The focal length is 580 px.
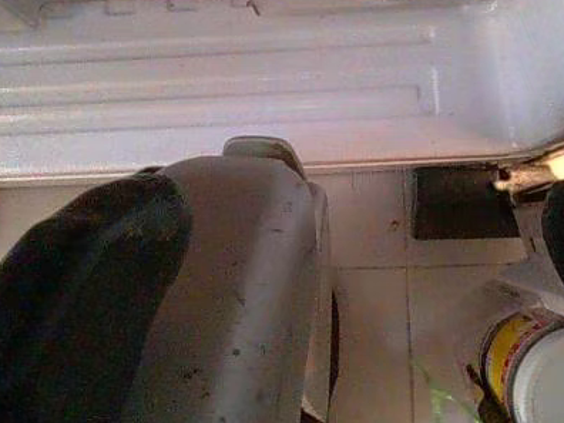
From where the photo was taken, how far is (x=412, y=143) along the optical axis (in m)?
0.439

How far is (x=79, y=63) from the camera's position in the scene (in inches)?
18.81

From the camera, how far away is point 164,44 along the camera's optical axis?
463mm

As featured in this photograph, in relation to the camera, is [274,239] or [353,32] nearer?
[274,239]

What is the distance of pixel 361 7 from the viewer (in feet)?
1.410

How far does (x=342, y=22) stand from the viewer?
43.6 centimetres

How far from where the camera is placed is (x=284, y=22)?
44.5 cm

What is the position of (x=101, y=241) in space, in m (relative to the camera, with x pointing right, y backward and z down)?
(-0.022, -0.075, 0.004)

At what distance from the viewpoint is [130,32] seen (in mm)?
468

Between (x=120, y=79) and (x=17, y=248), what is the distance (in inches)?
16.82

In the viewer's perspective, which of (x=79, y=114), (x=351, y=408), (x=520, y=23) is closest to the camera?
(x=520, y=23)

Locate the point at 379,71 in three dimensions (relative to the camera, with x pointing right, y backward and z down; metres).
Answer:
(0.076, -0.436, -0.108)

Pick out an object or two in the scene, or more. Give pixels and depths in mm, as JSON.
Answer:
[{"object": "can", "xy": [553, 382], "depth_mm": 302}]

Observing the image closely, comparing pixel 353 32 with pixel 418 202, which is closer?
pixel 353 32

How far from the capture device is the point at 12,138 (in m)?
0.495

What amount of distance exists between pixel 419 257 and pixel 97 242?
50.3 centimetres

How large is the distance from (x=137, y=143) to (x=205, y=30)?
10.5 cm

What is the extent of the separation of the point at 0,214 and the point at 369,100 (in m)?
0.385
